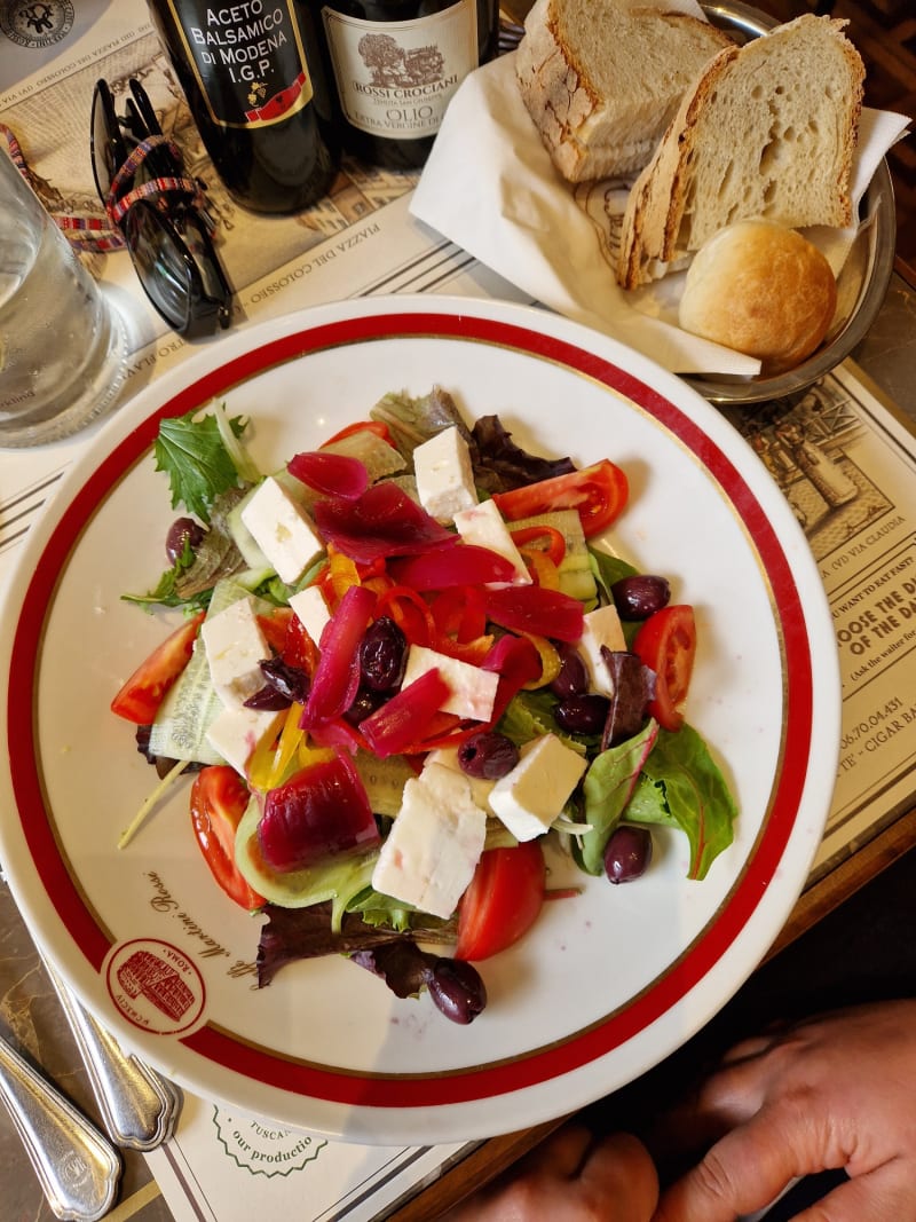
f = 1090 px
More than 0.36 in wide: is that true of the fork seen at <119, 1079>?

Yes.

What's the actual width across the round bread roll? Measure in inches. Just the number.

2.3

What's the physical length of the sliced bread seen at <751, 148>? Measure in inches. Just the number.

5.2

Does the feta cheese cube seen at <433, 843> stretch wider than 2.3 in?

No.

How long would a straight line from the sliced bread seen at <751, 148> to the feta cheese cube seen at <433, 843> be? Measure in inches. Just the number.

12.0

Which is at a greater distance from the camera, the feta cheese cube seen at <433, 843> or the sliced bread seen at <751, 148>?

sliced bread

